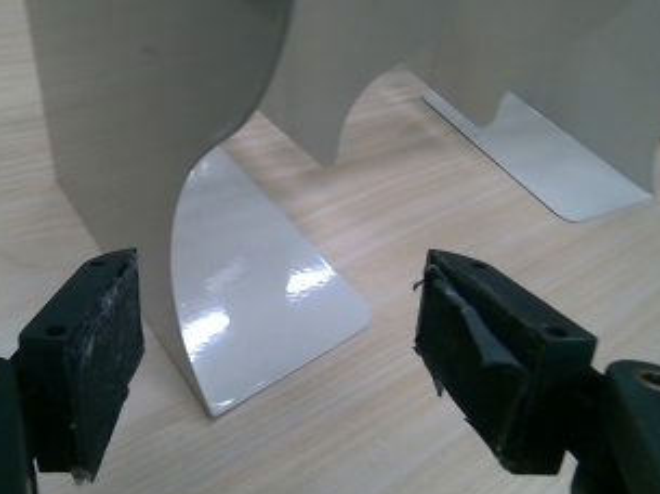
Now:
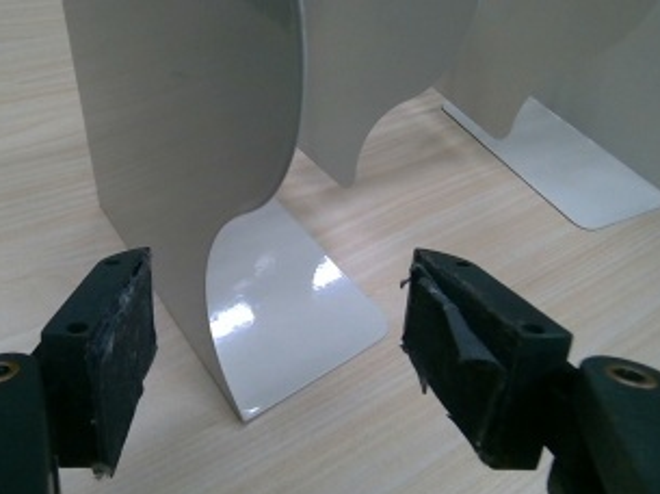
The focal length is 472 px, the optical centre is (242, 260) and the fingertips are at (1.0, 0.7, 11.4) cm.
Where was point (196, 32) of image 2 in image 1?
out of view
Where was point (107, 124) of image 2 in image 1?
[66, 97]
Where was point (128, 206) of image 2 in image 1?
[88, 182]
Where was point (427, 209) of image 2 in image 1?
[410, 195]
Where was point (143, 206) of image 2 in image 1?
[105, 183]
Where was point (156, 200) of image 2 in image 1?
[119, 177]
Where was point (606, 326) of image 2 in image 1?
[596, 317]
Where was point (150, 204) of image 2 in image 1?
[112, 181]
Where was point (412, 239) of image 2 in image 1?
[395, 225]
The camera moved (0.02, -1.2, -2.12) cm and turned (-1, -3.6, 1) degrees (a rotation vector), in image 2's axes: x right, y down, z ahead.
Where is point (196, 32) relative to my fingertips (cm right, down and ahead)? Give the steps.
Match in image 1: out of view, so can't triangulate
Depth by eye: about 10.4 cm
Right of the camera = (x - centre x) * depth / focal length = (196 - 242) * 10.4 / 472 = -1.0 cm
Down from the camera = (y - centre y) * depth / focal length = (32 - 260) * 10.4 / 472 = -5.0 cm
Offset = (right, down, depth) - fingertips = (-1.0, -5.0, 10.4) - (1.0, 0.7, 11.4) = (-2.0, -5.7, -1.0) cm
Would the fingertips close on that exact spot? no
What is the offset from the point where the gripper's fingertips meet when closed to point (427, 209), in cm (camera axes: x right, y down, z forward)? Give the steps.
Match in image 1: (410, 195)
Lens distortion: small
Without the rotation = (410, 195) rotated by (1, 3.6, -1) degrees = (443, 182)
Parallax in y = 182 - 209 = -27 px
Pixels from centre = 182 - 260 = -78 px
Depth = (focal length * move down - pixels from centre * move ahead) / parallax = (472 * (-1.2) - (-78) * (-2.12)) / (-27) = (-566.4 - 165.36) / (-27) = -731.76 / (-27) = 27.1 cm
Right of the camera = (x - centre x) * depth / focal length = (427 - 242) * 27.1 / 472 = 10.6 cm
Down from the camera = (y - centre y) * depth / focal length = (209 - 260) * 27.1 / 472 = -2.9 cm
Offset = (right, down, depth) - fingertips = (10.6, -2.9, 27.1) - (1.0, 0.7, 11.4) = (9.6, -3.6, 15.7) cm
Would the fingertips close on that exact spot? no
